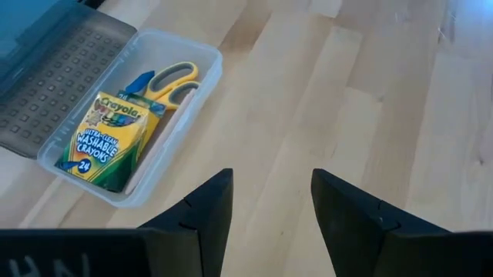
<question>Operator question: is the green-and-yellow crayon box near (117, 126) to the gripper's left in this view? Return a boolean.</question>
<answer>True</answer>
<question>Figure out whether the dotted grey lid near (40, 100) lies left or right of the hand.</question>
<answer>Left.</answer>
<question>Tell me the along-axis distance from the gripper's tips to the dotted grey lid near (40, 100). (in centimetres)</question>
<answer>Approximately 24.0 centimetres.</answer>
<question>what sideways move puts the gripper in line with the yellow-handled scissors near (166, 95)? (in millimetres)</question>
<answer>Close to 117 millimetres to the left.</answer>
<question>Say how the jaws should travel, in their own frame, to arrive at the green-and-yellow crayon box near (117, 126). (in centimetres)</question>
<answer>The gripper should go 15.9 centimetres to the left, 2.5 centimetres down and 17.1 centimetres forward.</answer>
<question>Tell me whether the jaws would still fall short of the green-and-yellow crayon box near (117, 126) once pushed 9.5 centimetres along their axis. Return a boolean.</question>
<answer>True</answer>
